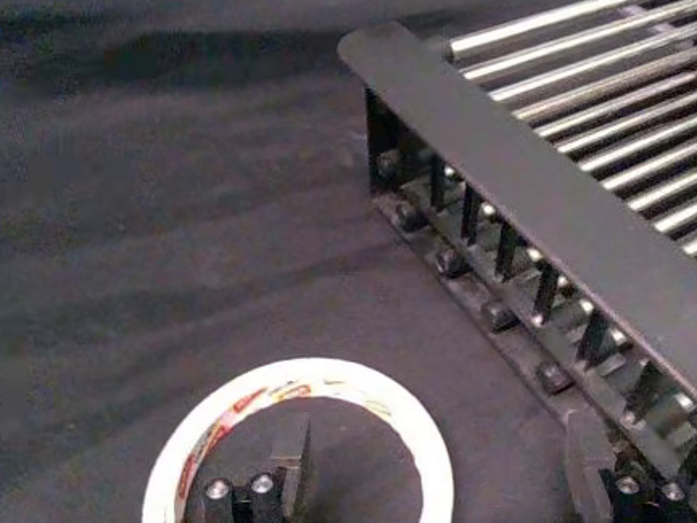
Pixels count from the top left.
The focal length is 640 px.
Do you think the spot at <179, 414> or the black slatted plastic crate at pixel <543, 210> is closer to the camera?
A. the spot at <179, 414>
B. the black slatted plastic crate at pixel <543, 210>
B
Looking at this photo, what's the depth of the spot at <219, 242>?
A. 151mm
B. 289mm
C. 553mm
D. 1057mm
B
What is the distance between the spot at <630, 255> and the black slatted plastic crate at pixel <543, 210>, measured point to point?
25mm
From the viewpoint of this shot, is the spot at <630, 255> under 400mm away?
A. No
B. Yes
B
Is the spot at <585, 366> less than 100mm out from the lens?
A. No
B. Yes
A
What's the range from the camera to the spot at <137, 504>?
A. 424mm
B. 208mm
B
